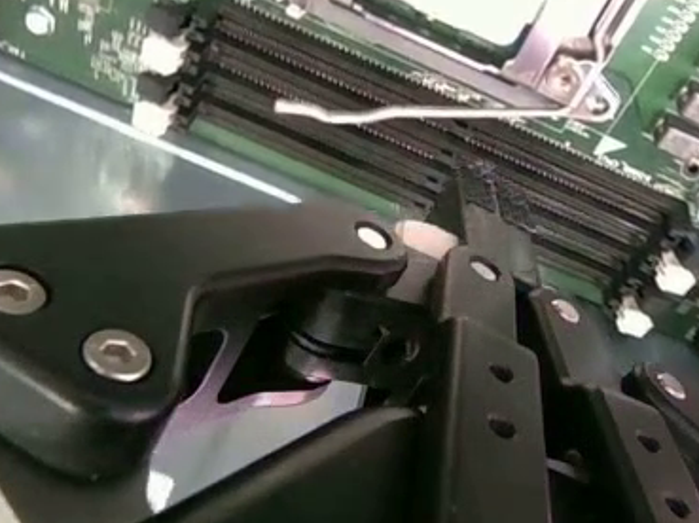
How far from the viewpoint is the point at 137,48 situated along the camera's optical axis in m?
0.213

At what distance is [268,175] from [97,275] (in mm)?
148

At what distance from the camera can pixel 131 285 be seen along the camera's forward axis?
0.269 feet

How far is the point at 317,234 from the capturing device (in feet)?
0.350

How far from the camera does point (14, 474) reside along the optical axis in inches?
2.75

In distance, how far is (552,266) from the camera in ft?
0.735

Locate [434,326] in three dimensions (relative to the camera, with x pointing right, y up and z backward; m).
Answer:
(0.012, -0.009, -0.101)

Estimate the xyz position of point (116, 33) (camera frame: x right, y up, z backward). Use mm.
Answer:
(-63, 62, -212)

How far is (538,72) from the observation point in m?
0.179

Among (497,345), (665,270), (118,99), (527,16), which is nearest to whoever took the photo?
(497,345)

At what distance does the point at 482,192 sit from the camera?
0.150 metres

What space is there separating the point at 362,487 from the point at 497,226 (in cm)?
7.6

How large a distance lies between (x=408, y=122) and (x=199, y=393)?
4.97 inches

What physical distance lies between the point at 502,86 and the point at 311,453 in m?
0.136

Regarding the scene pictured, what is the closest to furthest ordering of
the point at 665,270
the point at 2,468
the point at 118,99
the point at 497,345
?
the point at 2,468 → the point at 497,345 → the point at 665,270 → the point at 118,99

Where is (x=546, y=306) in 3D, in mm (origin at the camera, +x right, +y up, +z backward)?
(32, -7, -120)

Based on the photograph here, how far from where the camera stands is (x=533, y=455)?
7.8 centimetres

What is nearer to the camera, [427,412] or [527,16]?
[427,412]

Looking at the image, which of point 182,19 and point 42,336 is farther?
point 182,19

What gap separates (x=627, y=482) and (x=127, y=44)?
0.181m

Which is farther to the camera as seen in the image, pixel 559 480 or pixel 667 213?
pixel 667 213

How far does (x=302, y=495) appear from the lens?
71mm

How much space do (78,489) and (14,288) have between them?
0.020 m
